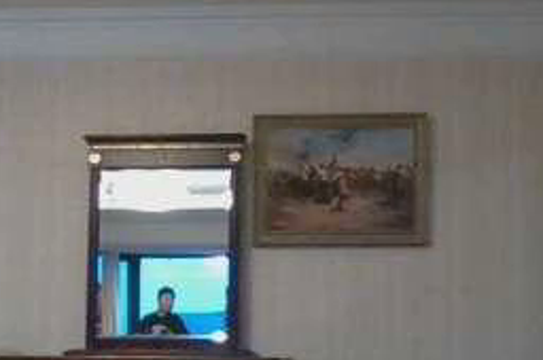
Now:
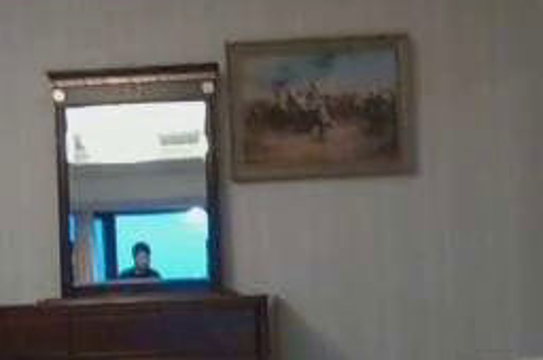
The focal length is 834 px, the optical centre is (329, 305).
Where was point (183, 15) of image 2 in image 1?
[215, 88]
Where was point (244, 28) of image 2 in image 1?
[272, 103]
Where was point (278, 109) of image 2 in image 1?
[300, 179]
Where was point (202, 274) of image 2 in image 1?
[221, 332]
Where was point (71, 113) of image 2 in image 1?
[105, 175]
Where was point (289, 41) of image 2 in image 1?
[313, 116]
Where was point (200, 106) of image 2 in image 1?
[226, 173]
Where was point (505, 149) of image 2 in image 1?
[515, 227]
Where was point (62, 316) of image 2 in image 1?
out of view
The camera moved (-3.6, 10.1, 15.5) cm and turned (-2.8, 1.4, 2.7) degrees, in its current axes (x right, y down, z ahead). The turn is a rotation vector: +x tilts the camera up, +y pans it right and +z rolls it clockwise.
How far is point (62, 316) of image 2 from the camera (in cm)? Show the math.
Match in image 1: out of view, so can't triangulate
Estimated depth ≈ 304.4 cm
